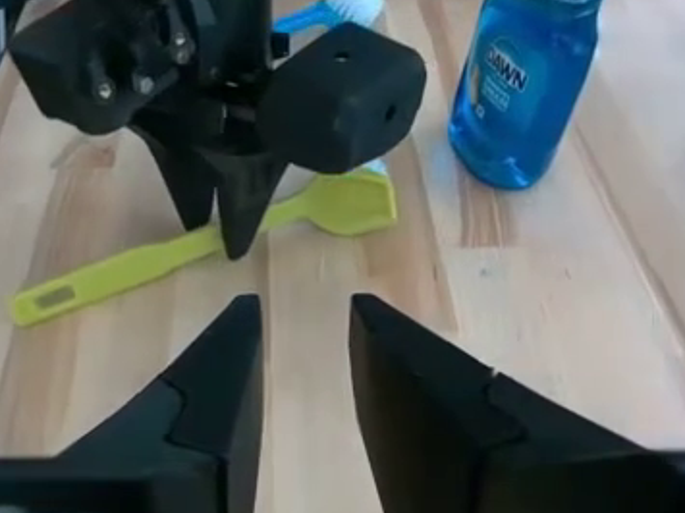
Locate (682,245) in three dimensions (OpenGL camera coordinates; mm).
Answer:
(169, 6, -340)

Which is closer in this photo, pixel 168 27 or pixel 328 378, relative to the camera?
pixel 168 27

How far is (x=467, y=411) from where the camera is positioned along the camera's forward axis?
7.2 centimetres

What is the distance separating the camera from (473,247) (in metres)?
0.332

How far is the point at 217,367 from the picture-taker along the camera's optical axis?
0.256 feet

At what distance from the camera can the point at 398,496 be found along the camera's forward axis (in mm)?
95

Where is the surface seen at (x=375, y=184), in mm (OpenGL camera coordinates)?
(15, 35, -307)

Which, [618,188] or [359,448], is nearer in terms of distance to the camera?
[359,448]

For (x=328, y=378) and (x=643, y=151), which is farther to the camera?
(x=643, y=151)

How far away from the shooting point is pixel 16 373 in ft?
0.889

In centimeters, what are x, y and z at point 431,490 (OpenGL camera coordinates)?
(1.1, -2.9, -8.1)

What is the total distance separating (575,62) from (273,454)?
0.215m

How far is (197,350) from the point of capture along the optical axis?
8.4 cm

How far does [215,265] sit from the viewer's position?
1.032 ft

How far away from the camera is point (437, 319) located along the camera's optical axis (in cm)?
30.5

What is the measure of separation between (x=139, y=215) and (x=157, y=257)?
0.151ft

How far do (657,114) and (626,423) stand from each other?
0.689 ft

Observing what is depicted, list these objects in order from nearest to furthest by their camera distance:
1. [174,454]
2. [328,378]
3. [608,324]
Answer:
[174,454], [328,378], [608,324]

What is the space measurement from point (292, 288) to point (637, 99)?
25.7 centimetres

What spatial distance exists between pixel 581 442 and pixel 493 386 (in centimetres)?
1.3

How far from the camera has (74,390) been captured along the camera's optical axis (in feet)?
0.883

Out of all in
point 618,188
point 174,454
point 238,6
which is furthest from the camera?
point 618,188
